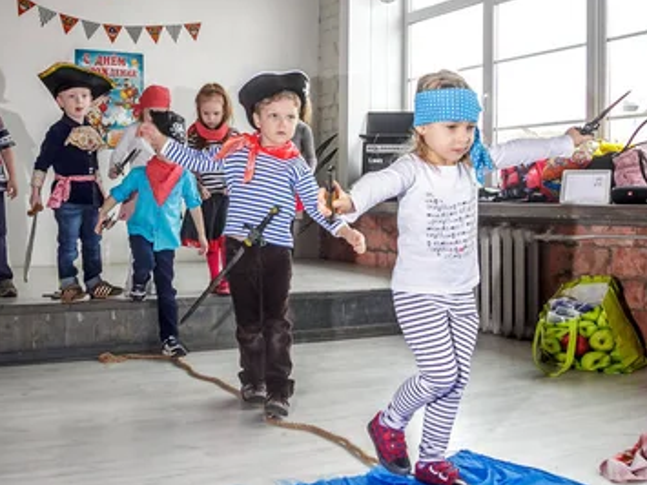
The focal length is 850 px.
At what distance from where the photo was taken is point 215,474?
2578 millimetres

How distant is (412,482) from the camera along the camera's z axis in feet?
8.01

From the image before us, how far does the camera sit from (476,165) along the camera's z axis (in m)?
2.56

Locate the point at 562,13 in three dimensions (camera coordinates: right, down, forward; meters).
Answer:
(1.57, -1.50, 5.50)

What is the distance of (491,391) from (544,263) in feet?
5.09

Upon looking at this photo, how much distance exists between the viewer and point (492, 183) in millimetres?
5975

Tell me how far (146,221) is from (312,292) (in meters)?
1.20

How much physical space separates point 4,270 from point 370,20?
3872 millimetres

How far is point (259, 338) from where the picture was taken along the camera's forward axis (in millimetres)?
3401

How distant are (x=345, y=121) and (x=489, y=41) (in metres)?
1.46

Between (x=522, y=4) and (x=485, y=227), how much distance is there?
5.58 ft

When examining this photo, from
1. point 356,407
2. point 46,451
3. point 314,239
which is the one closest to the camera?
point 46,451

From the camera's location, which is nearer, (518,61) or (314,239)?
(518,61)

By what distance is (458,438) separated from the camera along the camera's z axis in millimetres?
2958

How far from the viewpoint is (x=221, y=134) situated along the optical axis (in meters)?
4.24

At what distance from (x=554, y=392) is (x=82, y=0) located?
4.70m

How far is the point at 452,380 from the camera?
94.9 inches

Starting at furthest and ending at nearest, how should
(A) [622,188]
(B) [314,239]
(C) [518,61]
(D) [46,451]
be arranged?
1. (B) [314,239]
2. (C) [518,61]
3. (A) [622,188]
4. (D) [46,451]

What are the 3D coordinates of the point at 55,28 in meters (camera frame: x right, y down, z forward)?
(-2.03, -1.62, 6.35)

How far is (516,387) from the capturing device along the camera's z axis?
3.73 meters

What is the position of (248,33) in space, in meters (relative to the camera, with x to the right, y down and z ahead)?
(-0.63, -1.77, 7.10)

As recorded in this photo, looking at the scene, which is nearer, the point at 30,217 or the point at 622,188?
the point at 622,188

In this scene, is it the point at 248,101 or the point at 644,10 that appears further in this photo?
the point at 644,10
